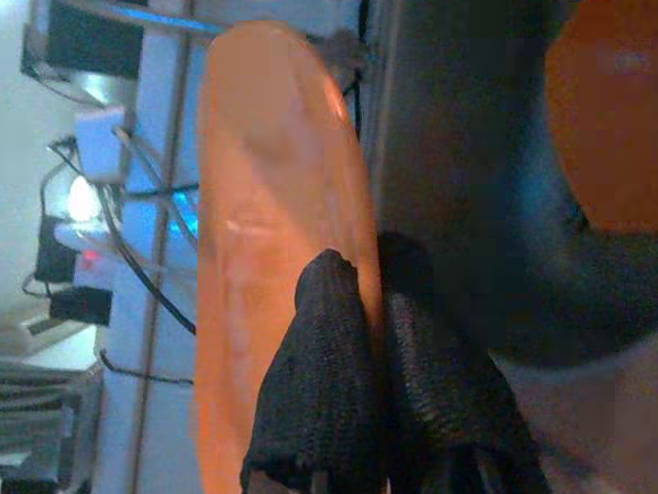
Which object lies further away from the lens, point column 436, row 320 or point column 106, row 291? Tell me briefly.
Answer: Probably point column 106, row 291.
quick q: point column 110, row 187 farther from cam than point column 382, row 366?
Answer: Yep
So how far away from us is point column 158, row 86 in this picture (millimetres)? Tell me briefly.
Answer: Roughly 468 mm from the viewpoint.
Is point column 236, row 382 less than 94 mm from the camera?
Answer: Nope
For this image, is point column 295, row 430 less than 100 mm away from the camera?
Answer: Yep
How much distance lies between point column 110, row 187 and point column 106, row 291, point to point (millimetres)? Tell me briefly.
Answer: 132 mm
